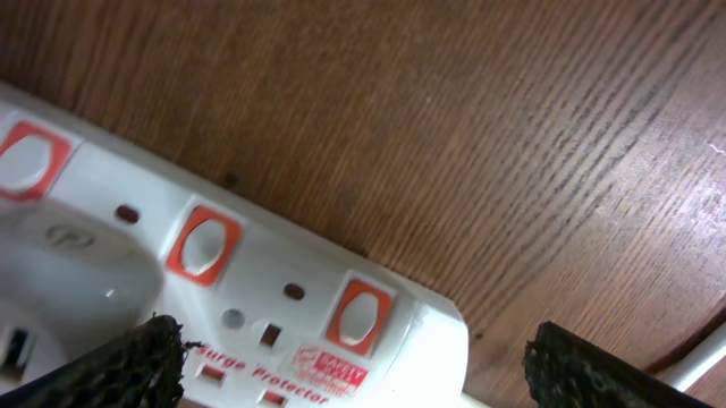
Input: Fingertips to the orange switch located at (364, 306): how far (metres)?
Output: 0.027 metres.
